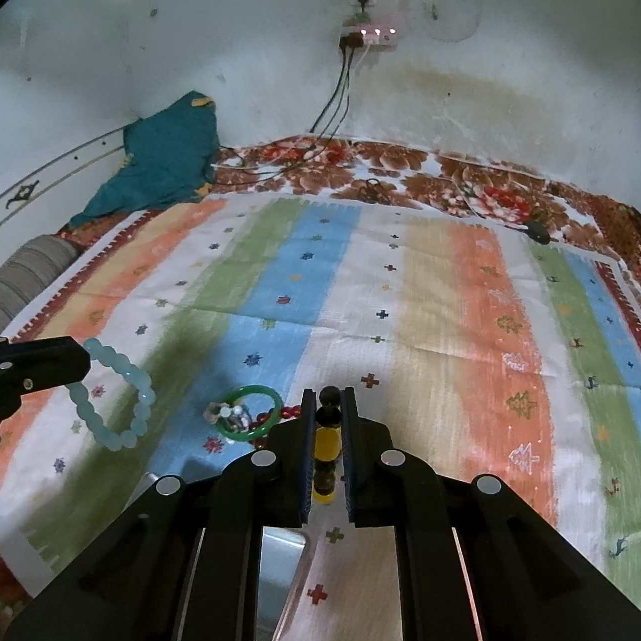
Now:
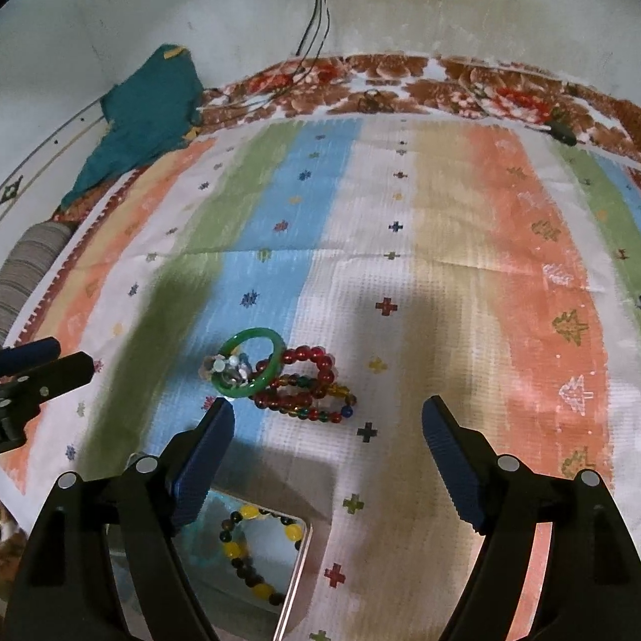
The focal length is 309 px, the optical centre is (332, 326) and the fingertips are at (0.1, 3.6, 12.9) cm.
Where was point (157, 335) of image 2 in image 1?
[162, 376]
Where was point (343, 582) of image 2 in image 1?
[324, 599]
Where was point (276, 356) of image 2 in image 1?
[276, 411]
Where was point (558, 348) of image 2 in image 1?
[510, 421]
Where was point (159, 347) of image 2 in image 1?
[164, 388]
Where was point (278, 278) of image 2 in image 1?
[279, 346]
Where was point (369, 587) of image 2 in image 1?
[346, 604]
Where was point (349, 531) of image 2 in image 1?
[330, 557]
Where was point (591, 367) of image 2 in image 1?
[538, 436]
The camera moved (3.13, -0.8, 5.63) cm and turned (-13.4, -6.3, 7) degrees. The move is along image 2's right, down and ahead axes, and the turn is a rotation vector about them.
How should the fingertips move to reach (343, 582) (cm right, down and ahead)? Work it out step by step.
In image 1: (324, 599)
Lens distortion: too large to triangulate
Depth by eye ≈ 16.3 cm
Right of the camera ≈ 0.7 cm
Down from the camera ≈ 18.1 cm
Offset = (right, down, depth) − fingertips = (0.7, 18.1, 16.3) − (0.1, 3.6, 12.9) = (0.6, 14.5, 3.4) cm
Between the fingers? no
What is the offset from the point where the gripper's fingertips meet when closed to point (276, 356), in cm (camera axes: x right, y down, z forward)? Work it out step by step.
In image 1: (276, 411)
Lens distortion: small
Corrected for the turn = (276, 411) rotated by (13.4, 6.3, -7) degrees = (318, 340)
Disparity in x = 318 − 276 = 42 px
Pixels from centre = 318 − 332 = -14 px
Depth = (focal length × move right − pixels from centre × move ahead) / disparity = (309 × 3.13 − (-14) × 5.63) / 42 = (967.17 − (-78.82)) / 42 = 1045.99 / 42 = 24.9 cm
Right of the camera = (x − centre x) × depth / focal length = (276 − 332) × 24.9 / 309 = -4.5 cm
Down from the camera = (y − centre y) × depth / focal length = (356 − 326) × 24.9 / 309 = 2.4 cm
Offset = (right, down, depth) − fingertips = (-4.5, 2.4, 24.9) − (0.1, 3.6, 12.9) = (-4.6, -1.2, 12.0) cm
Between the fingers? no
